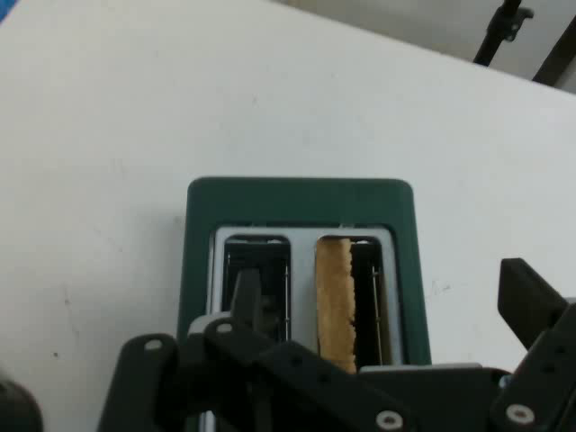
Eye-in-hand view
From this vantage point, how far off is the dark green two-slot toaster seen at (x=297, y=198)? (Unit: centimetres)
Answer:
31.0
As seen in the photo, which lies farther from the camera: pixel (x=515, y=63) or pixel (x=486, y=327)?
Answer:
pixel (x=515, y=63)
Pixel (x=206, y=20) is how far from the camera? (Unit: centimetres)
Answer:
58.7
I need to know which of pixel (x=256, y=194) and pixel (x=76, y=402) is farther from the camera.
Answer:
pixel (x=76, y=402)
